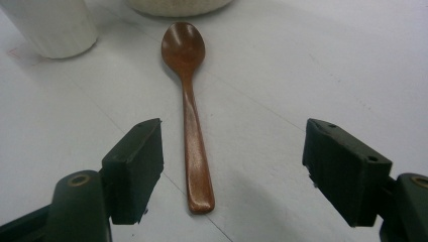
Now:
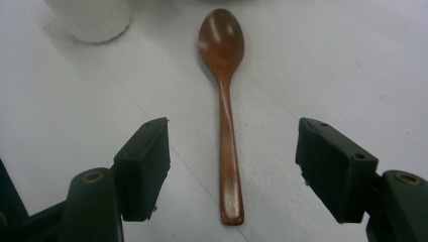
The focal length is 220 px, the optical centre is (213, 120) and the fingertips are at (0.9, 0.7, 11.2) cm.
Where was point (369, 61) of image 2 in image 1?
[322, 55]
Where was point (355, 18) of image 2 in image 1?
[303, 26]
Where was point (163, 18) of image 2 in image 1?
[128, 36]
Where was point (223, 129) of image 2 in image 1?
[187, 119]
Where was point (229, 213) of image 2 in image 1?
[197, 201]
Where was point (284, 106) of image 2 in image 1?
[248, 96]
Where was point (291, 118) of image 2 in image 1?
[256, 105]
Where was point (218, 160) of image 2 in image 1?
[183, 150]
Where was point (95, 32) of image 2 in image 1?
[60, 46]
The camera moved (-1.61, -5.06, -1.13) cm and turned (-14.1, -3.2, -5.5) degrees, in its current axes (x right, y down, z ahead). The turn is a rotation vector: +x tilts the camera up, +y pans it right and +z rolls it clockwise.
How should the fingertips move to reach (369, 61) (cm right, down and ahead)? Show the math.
Same point in image 1: (322, 55)
Lens distortion: small
Without the rotation = (322, 55) rotated by (14.1, 3.2, 5.5) degrees = (360, 0)
Parallax in y = 0 - 61 = -61 px
Pixels from centre = 0 - 120 = -120 px
Depth = (focal length × move down - pixels from centre × move ahead) / parallax = (220 × (-5.06) - (-120) × (-1.13)) / (-61) = (-1113.2 - 135.6) / (-61) = -1248.8 / (-61) = 20.5 cm
Right of the camera ≈ 14.7 cm
Down from the camera ≈ -5.6 cm
Offset = (right, down, depth) - fingertips = (14.7, -5.6, 20.5) - (0.9, 0.7, 11.2) = (13.8, -6.3, 9.3) cm
If I closed now, would that point be between the fingertips? no
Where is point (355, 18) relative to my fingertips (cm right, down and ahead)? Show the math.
Same point in image 1: (303, 26)
Lens distortion: small
Without the rotation = (303, 26) rotated by (14.1, 3.2, 5.5) degrees = (346, -39)
Parallax in y = -39 - 18 = -57 px
Pixels from centre = -39 - 120 = -159 px
Depth = (focal length × move down - pixels from centre × move ahead) / parallax = (220 × (-5.06) - (-159) × (-1.13)) / (-57) = (-1113.2 - 179.67) / (-57) = -1292.87 / (-57) = 22.7 cm
Right of the camera ≈ 14.9 cm
Down from the camera ≈ -10.6 cm
Offset = (right, down, depth) - fingertips = (14.9, -10.6, 22.7) - (0.9, 0.7, 11.2) = (14.0, -11.3, 11.5) cm
If I closed now, would that point be between the fingertips? no
